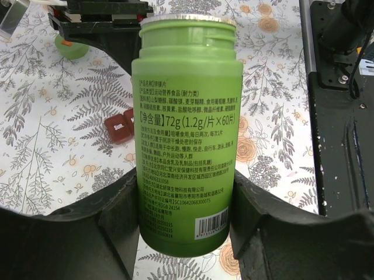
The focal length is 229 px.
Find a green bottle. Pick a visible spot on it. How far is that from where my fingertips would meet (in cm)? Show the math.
Where the fingertips would meet: pixel (185, 171), depth ≈ 14.9 cm
Green bottle: pixel (187, 134), depth ≈ 8.8 cm
Ahead = object depth − fingertip depth = 8.8 − 14.9 = -6.1 cm
Right of the fingertips ≈ 0.2 cm
Down from the fingertips ≈ -2.2 cm
Total distance = √(ahead² + right² + down²) = √((-6.1)² + 0.2² + (-2.2)²) = 6.5 cm
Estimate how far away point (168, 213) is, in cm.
9.9
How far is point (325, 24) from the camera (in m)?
0.42
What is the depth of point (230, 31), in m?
0.09
